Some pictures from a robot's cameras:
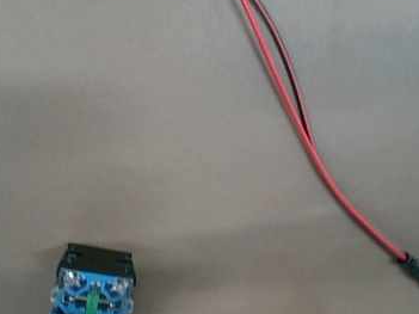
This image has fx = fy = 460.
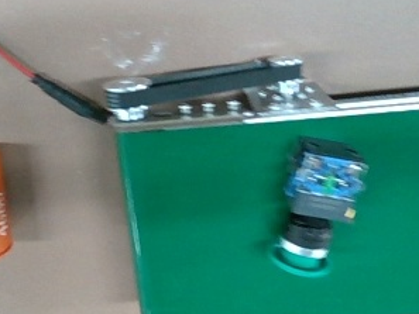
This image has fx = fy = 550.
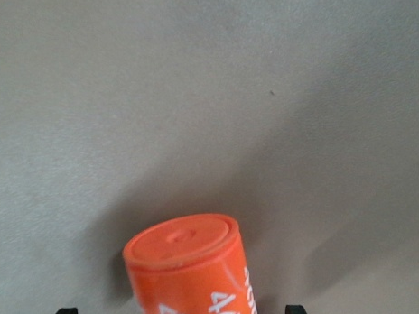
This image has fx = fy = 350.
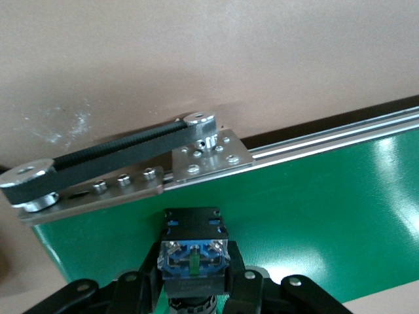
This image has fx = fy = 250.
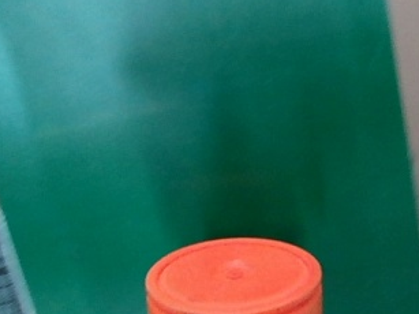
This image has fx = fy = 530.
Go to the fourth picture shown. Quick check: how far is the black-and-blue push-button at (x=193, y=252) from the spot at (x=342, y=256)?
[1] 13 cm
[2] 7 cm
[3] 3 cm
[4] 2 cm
[1] 13 cm
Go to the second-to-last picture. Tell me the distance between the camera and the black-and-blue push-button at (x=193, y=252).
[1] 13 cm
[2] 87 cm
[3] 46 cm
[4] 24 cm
[1] 13 cm
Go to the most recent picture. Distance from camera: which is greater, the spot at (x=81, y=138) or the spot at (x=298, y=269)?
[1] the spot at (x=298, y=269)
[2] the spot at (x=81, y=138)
[2] the spot at (x=81, y=138)
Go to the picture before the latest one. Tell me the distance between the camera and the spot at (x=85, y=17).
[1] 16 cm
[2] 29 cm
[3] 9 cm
[1] 16 cm
